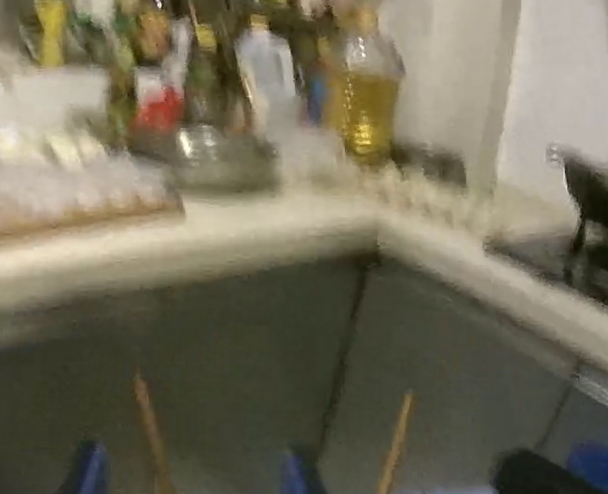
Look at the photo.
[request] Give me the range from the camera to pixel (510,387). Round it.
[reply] 29 inches
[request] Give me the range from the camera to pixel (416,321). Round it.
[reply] 34 inches
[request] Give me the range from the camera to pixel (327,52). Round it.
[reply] 42 inches
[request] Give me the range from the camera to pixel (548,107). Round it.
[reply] 46 inches
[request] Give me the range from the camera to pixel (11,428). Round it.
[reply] 21 inches
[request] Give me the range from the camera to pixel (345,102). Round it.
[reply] 41 inches
